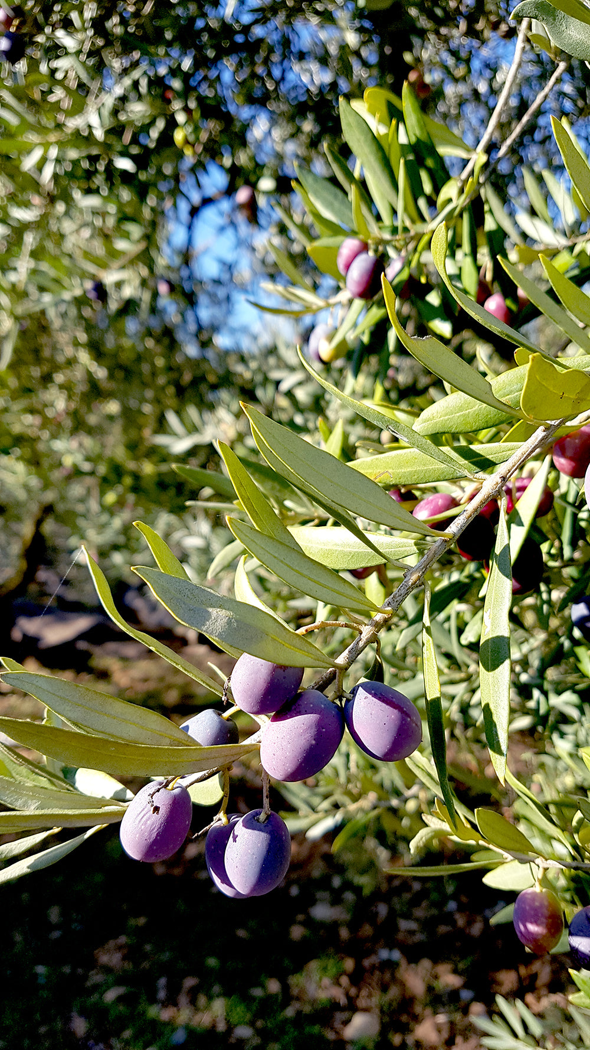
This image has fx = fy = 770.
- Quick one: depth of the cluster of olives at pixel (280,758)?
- 16.8 cm
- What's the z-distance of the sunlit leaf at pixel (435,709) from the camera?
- 18.2 cm
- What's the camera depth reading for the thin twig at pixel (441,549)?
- 18.4 cm
